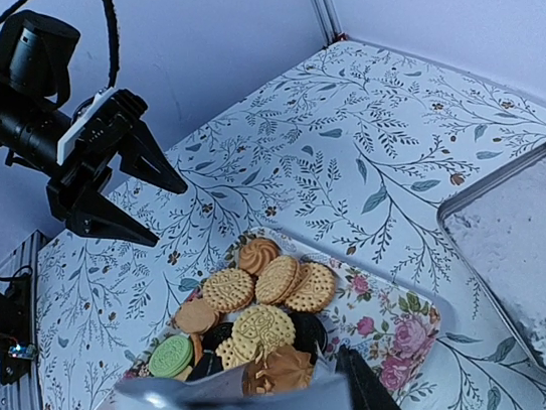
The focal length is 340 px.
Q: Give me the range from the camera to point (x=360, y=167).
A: 37.0 centimeters
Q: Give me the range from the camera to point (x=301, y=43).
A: 65.0 centimeters
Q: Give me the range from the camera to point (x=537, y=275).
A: 21.7 centimeters
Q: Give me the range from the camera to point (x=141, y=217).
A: 46.2 centimeters
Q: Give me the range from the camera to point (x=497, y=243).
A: 25.0 centimeters
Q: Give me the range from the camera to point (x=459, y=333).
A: 22.1 centimeters
